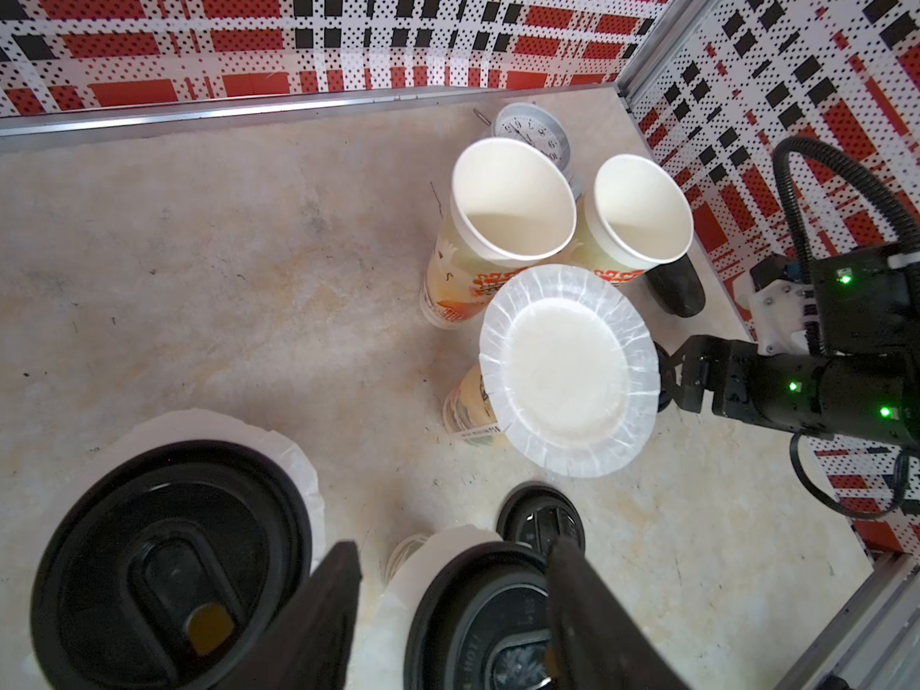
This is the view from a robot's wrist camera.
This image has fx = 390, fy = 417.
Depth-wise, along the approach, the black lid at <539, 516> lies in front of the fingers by 188mm.
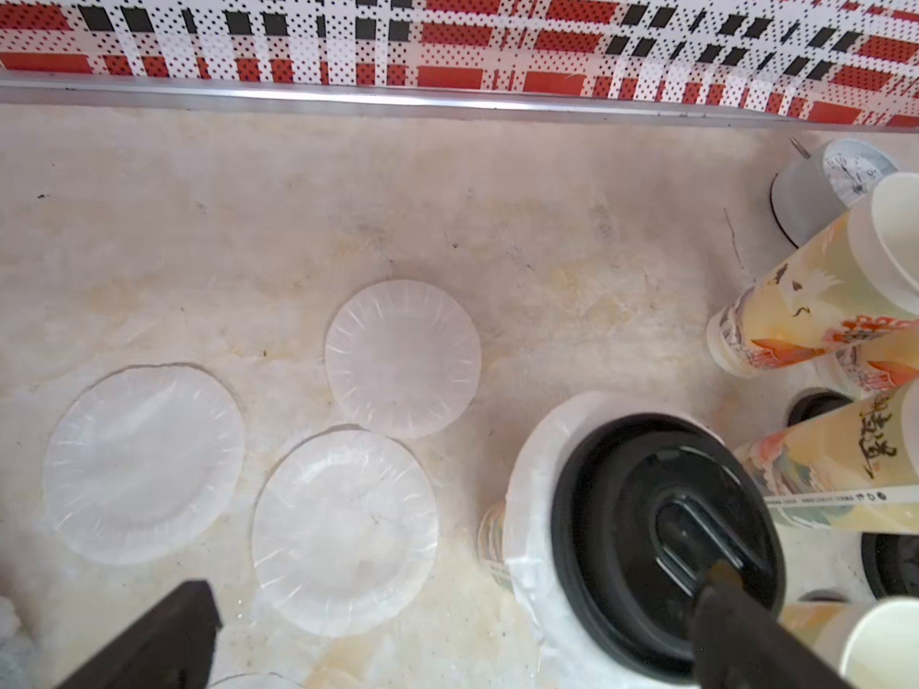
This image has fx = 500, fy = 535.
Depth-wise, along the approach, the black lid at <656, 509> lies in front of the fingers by 68mm.
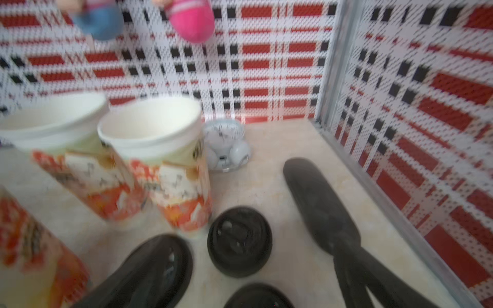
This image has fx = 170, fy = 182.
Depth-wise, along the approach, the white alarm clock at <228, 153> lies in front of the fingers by 236mm.
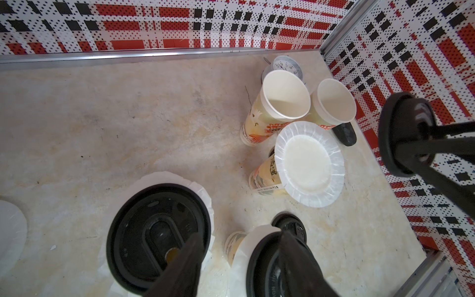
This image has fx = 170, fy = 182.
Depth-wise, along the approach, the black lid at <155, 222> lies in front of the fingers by 43mm.
